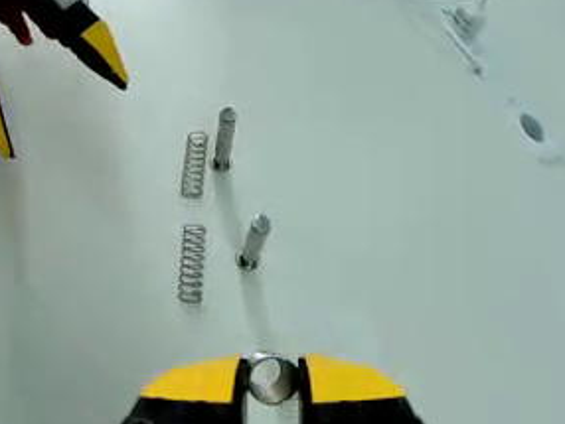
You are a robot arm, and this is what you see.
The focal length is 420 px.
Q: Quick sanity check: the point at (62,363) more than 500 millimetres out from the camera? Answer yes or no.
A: no
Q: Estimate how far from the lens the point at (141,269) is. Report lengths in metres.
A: 0.263
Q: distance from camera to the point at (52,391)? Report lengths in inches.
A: 8.3
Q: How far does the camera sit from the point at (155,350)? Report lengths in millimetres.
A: 241
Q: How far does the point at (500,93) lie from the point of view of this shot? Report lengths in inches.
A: 17.4
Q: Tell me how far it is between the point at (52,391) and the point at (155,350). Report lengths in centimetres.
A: 7.3
